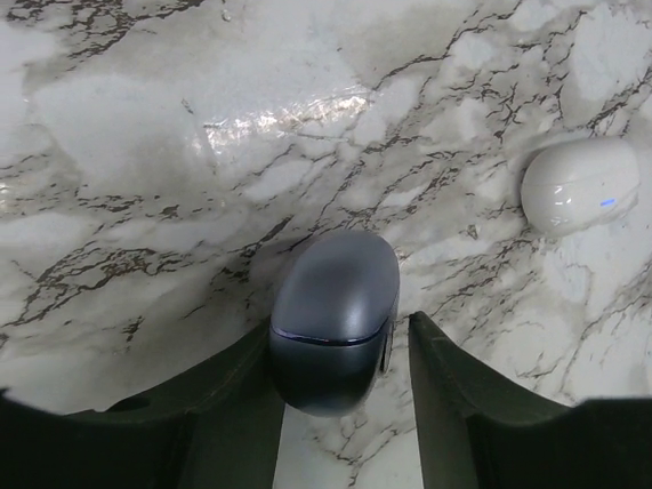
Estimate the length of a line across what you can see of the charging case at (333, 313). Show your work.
Actual span ≈ 5.4 cm
Endpoints: (319, 416), (345, 230)
Apparent span = √((345 - 319)² + (416 - 230)²) = 188 px
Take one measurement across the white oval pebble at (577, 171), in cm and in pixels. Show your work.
Actual span ≈ 3.7 cm
Endpoints: (567, 141), (594, 223)
Apparent span = √((594 - 567)² + (223 - 141)²) = 86 px
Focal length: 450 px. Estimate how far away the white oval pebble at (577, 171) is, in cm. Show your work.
Depth = focal length × actual span / apparent span = 450 × 3.7 / 86 = 19.4 cm
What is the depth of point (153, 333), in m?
0.134
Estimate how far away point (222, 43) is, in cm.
13.2
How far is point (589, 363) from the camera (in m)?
0.246
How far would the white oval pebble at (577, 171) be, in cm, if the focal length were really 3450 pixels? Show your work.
Depth = focal length × actual span / apparent span = 3450 × 3.7 / 86 = 148.4 cm
